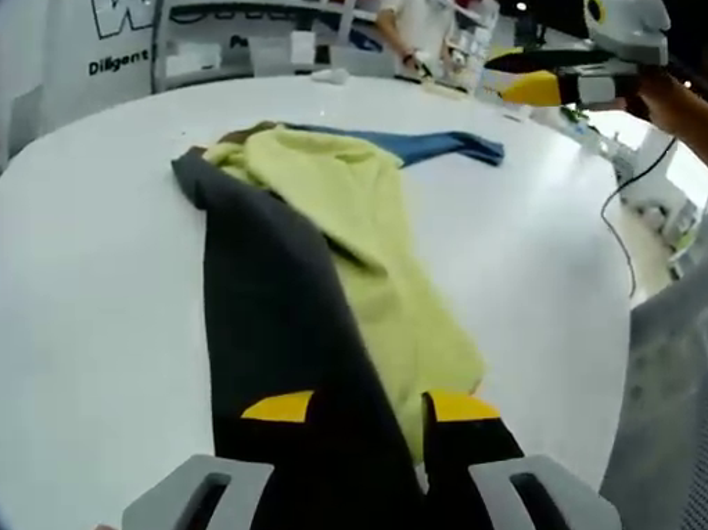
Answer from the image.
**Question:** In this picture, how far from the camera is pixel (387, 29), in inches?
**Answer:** 47.9 inches.

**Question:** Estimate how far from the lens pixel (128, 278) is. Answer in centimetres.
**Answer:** 15.8 centimetres.

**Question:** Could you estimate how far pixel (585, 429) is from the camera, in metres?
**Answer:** 0.115 metres.

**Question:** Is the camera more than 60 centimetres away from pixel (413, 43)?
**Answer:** Yes.

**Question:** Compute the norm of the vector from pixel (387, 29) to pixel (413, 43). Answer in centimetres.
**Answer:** 16.6 centimetres.

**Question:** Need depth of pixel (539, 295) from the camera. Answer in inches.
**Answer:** 7.9 inches.

